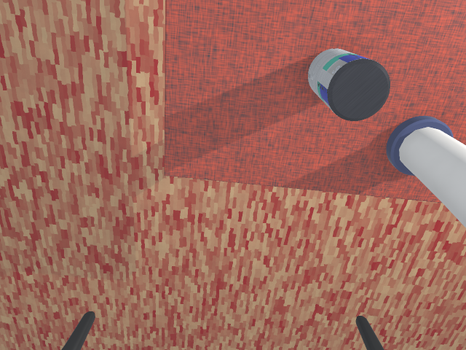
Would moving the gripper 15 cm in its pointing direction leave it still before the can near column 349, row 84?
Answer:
Yes.
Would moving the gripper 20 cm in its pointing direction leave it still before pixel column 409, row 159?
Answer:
Yes.
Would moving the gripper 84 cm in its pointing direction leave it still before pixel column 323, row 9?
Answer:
No.
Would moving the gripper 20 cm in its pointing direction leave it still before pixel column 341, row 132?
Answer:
Yes.
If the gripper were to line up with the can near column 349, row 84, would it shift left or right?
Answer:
Right.
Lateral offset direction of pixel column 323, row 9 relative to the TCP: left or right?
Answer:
Right.
